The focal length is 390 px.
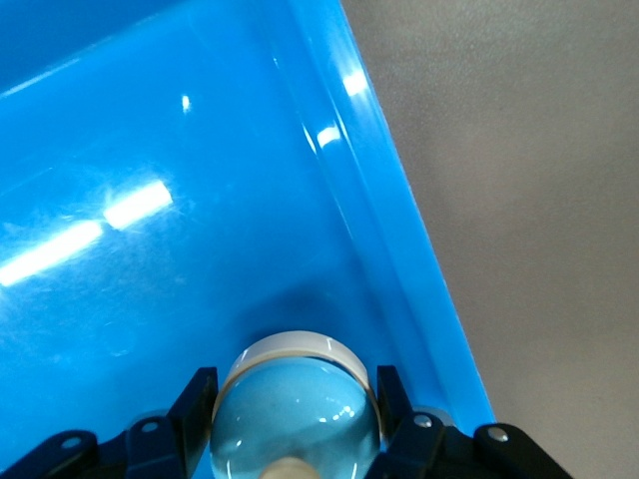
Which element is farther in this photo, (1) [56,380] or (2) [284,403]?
(1) [56,380]

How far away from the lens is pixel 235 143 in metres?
0.150

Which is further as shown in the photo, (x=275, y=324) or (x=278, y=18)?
(x=275, y=324)

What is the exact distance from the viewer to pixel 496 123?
15.1 cm

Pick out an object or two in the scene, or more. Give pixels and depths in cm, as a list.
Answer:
- blue bell (298, 405): 11.6 cm

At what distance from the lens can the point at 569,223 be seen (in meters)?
0.159

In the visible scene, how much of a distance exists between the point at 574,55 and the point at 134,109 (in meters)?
0.170

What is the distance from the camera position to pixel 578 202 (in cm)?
15.7

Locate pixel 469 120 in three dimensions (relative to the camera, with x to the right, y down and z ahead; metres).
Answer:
(0.058, -0.047, 0.151)

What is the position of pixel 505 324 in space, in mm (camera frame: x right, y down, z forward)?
(81, 37, 169)

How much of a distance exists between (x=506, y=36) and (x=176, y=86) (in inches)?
4.97

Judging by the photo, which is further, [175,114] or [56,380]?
[56,380]

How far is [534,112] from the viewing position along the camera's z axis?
150 mm

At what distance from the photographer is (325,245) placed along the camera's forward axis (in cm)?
15.8

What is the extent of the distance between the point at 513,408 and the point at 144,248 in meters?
0.180

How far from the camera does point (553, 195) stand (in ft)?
0.513

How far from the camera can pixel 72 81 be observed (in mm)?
147

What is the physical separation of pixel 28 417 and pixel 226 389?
0.381 feet
